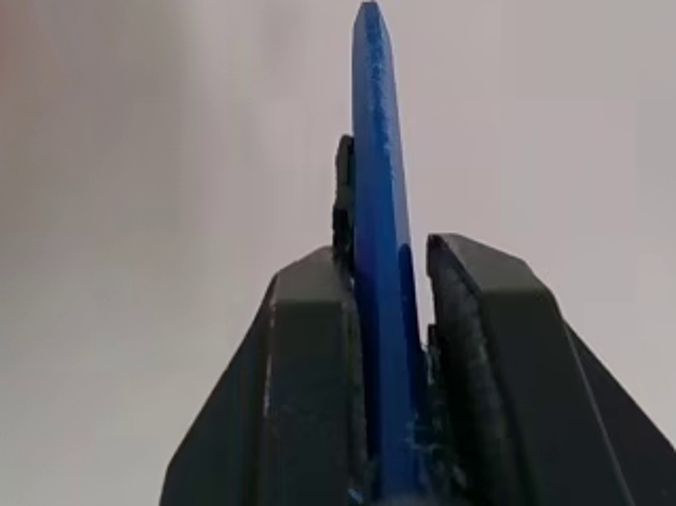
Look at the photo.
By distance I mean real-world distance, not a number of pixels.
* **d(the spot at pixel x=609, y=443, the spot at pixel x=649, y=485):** 4 mm
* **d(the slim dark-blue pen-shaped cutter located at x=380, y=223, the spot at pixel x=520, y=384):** 27 mm
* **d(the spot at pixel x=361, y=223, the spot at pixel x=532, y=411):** 31 mm
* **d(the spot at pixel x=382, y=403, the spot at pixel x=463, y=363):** 8 mm
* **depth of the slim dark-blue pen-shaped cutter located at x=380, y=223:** 88 mm
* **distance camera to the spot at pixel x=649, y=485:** 62 mm
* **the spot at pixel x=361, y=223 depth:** 89 mm
